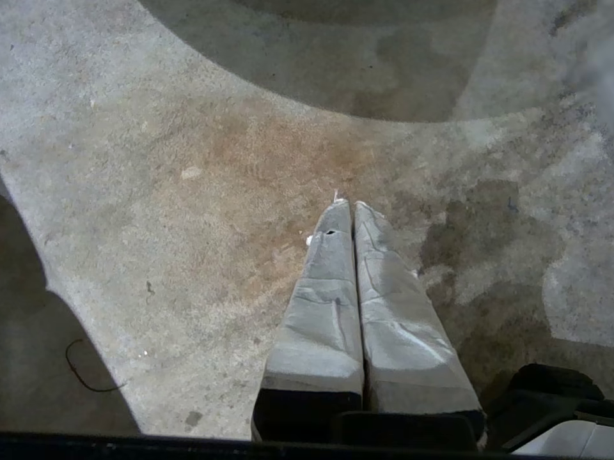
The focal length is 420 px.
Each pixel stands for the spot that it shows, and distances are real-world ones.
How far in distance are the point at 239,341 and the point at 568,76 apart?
2.036 ft

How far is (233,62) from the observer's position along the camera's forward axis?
60.4 cm

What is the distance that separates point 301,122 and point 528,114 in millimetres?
336

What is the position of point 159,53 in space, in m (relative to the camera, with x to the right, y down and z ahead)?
(-0.212, -0.253, 0.602)

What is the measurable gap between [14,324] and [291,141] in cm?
46.0

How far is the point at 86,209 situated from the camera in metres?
0.58

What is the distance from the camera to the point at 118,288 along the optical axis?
0.58 m

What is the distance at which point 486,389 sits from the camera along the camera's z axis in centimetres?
58.4

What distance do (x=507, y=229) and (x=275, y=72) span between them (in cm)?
40.5

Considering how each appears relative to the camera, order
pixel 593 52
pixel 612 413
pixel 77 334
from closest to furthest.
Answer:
pixel 612 413, pixel 77 334, pixel 593 52

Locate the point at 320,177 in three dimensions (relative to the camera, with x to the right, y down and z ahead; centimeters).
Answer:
(1.8, -7.5, 59.7)

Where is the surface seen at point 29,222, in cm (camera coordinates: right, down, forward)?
(-38.6, -1.1, 58.0)

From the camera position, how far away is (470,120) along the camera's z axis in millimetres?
609

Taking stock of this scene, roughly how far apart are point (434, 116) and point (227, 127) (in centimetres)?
30.0

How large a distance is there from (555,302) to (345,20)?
51.2cm

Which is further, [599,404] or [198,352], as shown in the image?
[198,352]

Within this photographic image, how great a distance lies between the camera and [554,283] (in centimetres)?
59.6

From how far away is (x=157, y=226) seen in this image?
1.921 ft

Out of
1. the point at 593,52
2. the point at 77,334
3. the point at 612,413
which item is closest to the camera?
the point at 612,413

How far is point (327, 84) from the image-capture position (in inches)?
23.86

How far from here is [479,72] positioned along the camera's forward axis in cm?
61.4

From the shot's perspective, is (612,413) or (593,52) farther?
(593,52)
